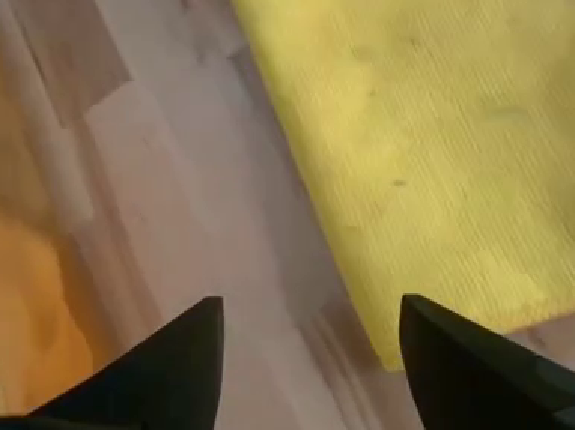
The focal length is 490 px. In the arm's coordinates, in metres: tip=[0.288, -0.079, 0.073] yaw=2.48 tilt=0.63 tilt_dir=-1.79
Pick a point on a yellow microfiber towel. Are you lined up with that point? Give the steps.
Yellow microfiber towel: at (500, 90)
Going straight down, the gripper lands at: (356, 324)
Error right in the picture ≈ 0.054 m
Error up in the picture ≈ 0.082 m
Picture right, in the arm's axes = (cos(yaw), sin(yaw)) = (cos(2.48), sin(2.48)) = (-0.789, 0.614)
Picture up, in the arm's axes = (-sin(yaw), cos(yaw)) = (-0.614, -0.789)
Move = error right × picture right + error up × picture up = 0.054 × (-0.789, 0.614) + 0.082 × (-0.614, -0.789) = (-0.093, -0.032) m
Goal = tip + move = (0.288, -0.079) + (-0.093, -0.032) = (0.195, -0.111) m
Length of the move = √((-0.093)² + (-0.032)²) = 0.098 m
Lined up (within 0.02 m)? 0.098 ≥ 0.02, so no
